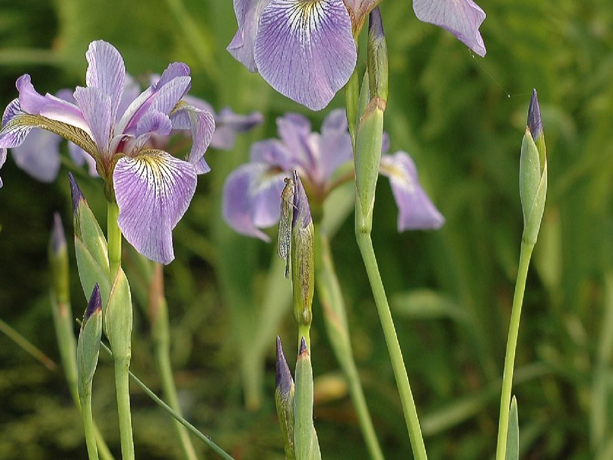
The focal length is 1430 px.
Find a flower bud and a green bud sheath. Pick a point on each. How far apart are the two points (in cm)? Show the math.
Flower bud: pixel (533, 173), depth ≈ 45.6 cm
Green bud sheath: pixel (368, 158), depth ≈ 44.1 cm
Difference in the image plane ≈ 5.4 cm
Depth difference = 45.6 - 44.1 = 1.5 cm
Total distance = sqrt(difference in the image plane^2 + depth difference^2) = sqrt(5.4^2 + 1.5^2) = 5.6 cm
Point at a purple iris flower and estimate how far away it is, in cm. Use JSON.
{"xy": [340, 8], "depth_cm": 44.0}
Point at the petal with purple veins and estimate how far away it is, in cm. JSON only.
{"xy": [306, 47], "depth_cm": 43.2}
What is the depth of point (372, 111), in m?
0.440
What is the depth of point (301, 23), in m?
0.438
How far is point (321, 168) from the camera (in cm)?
60.6
